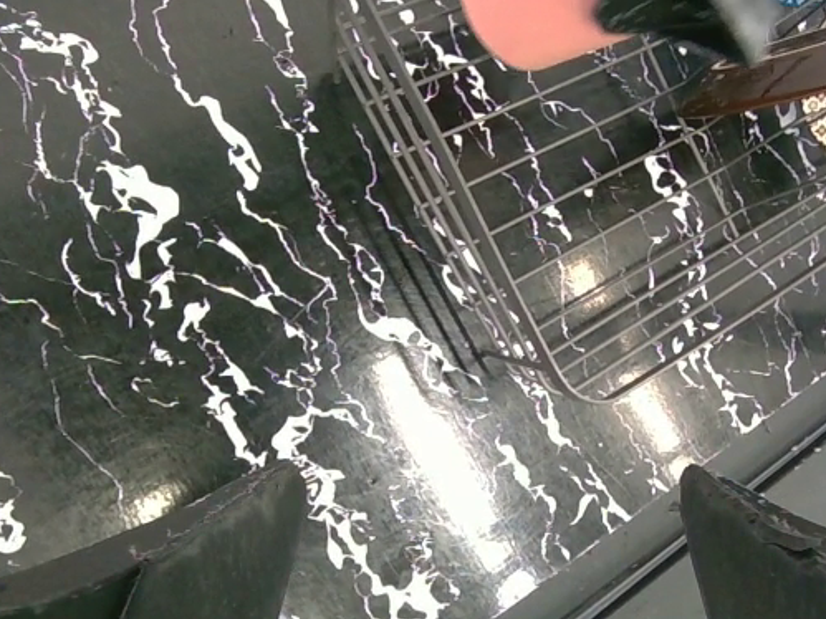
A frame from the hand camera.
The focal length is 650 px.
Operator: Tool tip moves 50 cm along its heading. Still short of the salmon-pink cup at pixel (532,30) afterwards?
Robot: No
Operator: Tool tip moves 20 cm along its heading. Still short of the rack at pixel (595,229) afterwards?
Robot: Yes
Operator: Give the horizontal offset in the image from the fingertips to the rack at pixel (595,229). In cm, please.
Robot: 6 right
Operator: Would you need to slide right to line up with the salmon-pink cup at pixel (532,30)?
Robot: Yes
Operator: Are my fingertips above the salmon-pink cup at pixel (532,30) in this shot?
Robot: No
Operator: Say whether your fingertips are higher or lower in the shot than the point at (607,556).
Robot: Higher
